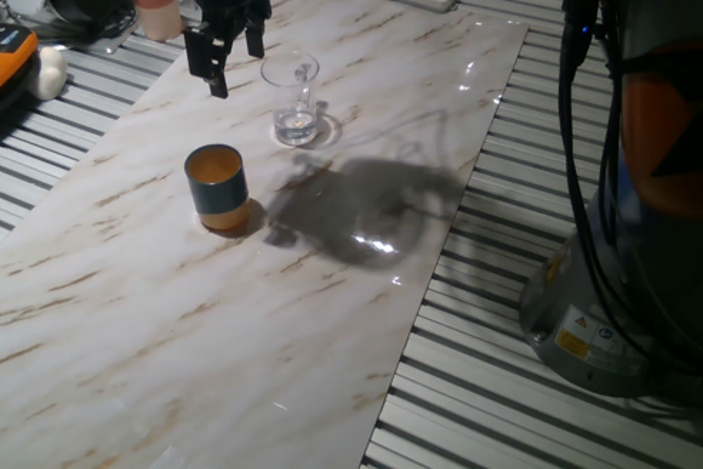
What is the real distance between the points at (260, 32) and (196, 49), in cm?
12.4
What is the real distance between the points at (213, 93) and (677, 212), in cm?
51.7
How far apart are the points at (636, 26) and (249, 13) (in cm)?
44.2
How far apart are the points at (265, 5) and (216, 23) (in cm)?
10.3
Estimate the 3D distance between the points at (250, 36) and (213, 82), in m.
0.099
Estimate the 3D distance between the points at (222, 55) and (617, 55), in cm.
43.1
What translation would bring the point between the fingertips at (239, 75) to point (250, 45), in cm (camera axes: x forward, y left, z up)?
1.6, -1.3, 4.2
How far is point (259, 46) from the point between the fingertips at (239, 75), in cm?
4.7
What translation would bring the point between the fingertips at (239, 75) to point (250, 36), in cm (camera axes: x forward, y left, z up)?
0.5, -1.4, 5.0
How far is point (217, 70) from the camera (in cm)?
76.5
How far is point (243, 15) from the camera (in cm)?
77.3
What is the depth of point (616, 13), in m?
0.506
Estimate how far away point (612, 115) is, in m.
0.536
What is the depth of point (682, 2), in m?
0.455
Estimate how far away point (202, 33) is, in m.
0.719
